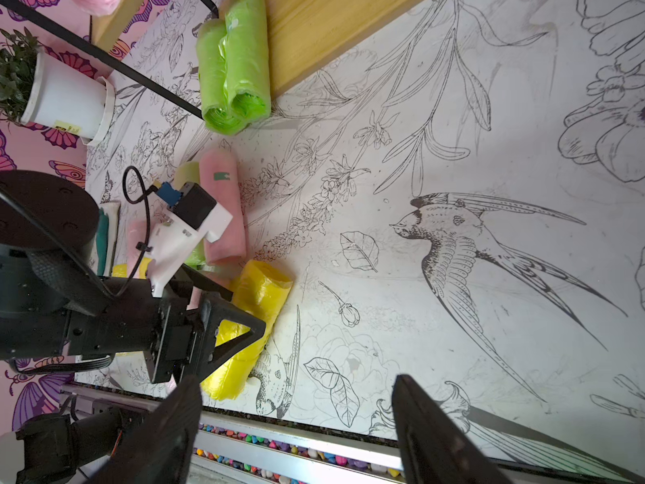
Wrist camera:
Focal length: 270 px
In the wrist-mounted camera's frame, is an up or a down shift needed to point at the lime green roll @ (246, 51)? up
Where's the yellow roll @ (263, 284) relative to the claw, left or right? left
Tell me how far the end effector's fingertips are from the pink roll @ (225, 251). around 0.237 m
Quick one: lateral offset from the jaws to the lime green roll @ (246, 51)? left by 0.058 m
Estimate how much forward motion is left before the fingertips draw level with the lime green roll @ (246, 51). around 0.303 m
